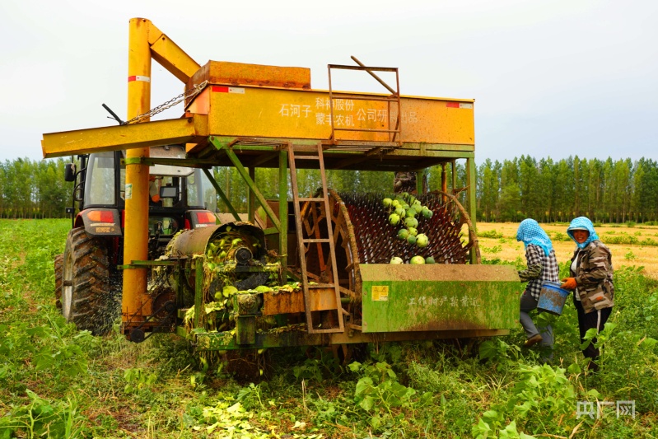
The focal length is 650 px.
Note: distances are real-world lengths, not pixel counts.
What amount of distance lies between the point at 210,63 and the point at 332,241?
88.4 inches

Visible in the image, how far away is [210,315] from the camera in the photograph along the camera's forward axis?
19.8 ft

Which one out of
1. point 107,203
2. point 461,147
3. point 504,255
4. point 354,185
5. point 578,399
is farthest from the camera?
point 354,185

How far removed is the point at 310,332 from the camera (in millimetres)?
5742

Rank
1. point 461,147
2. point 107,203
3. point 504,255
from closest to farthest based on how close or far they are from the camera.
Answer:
point 461,147, point 107,203, point 504,255

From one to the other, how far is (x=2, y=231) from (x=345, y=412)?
34512 mm

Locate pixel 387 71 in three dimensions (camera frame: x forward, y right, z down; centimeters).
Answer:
(695, 63, -159)

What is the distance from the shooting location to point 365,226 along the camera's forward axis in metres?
7.07

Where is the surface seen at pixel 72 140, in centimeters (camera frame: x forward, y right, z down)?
(657, -260, -80)

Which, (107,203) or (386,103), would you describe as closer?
(386,103)

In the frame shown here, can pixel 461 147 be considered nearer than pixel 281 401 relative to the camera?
No

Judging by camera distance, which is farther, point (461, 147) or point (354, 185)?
point (354, 185)

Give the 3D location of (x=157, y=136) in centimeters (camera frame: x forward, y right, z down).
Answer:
(662, -175, -85)

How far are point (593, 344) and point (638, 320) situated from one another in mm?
1922

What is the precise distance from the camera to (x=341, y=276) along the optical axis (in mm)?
7523

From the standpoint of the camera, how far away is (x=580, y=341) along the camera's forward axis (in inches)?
269

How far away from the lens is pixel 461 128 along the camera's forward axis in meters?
7.42

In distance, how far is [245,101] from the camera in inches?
261

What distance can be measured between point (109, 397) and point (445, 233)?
3938mm

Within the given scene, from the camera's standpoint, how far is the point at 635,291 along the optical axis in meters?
10.1

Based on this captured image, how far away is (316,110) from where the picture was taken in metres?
6.89

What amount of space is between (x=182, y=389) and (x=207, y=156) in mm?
2850

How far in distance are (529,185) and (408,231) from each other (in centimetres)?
6943
